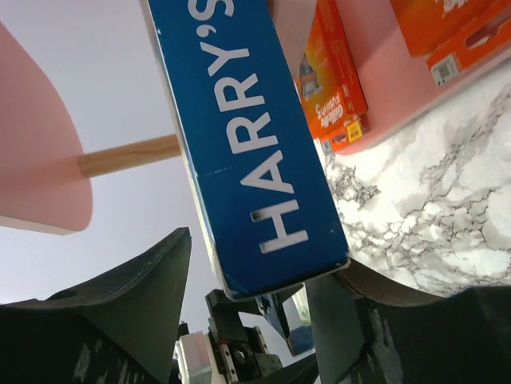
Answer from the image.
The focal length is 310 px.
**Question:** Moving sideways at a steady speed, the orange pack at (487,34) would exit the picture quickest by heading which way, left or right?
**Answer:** Right.

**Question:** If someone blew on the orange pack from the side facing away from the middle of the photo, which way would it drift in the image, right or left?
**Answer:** Left.

